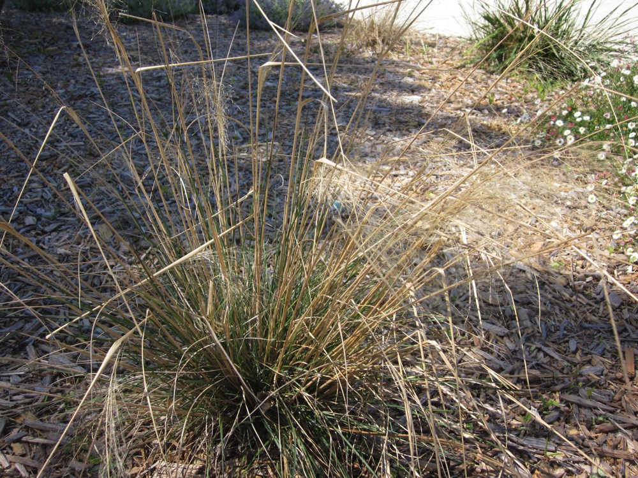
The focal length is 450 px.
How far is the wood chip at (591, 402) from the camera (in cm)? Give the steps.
Edges: (560, 396), (614, 410)
Actual span ≈ 22.2 cm
Span in pixels = √((614 - 560)² + (410 - 396)²) = 56 px
Distance from the camera = focal length · actual span / span in pixels = 450 · 22.2 / 56 = 178.4 cm
